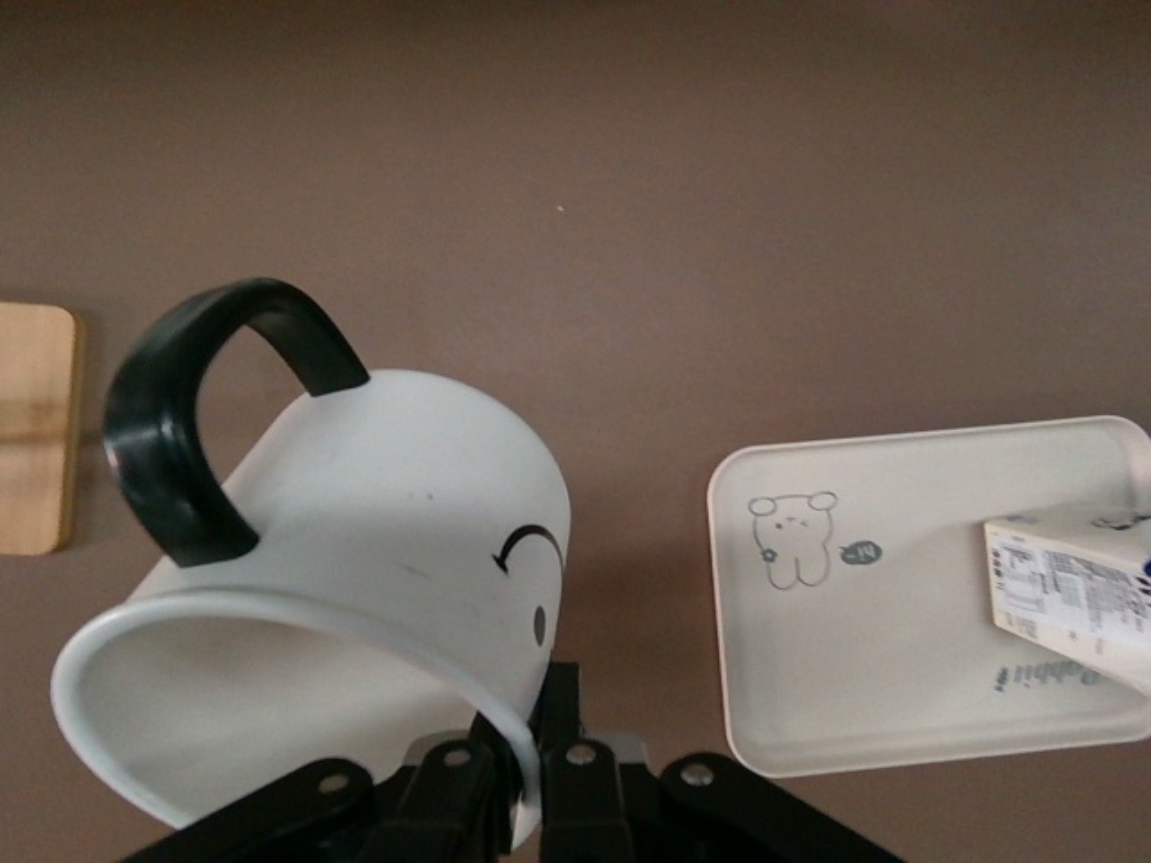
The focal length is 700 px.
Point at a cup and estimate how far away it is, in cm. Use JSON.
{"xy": [373, 606], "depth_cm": 11.6}
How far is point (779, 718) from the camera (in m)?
0.462
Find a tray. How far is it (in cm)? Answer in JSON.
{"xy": [865, 657], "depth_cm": 46.5}
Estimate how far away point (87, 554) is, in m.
0.455
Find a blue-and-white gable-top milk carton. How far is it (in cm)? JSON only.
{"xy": [1069, 565], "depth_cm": 39.3}
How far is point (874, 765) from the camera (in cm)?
46.4
